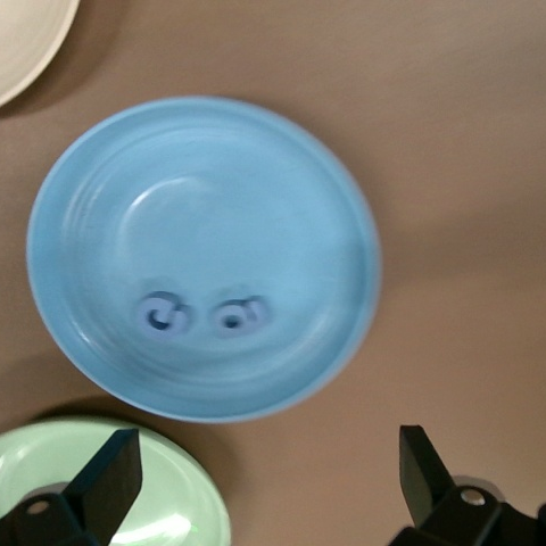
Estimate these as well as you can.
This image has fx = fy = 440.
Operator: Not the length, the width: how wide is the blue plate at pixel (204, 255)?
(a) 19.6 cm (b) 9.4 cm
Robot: (a) 19.6 cm
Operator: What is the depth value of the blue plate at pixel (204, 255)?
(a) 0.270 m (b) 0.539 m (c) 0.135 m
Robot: (a) 0.270 m
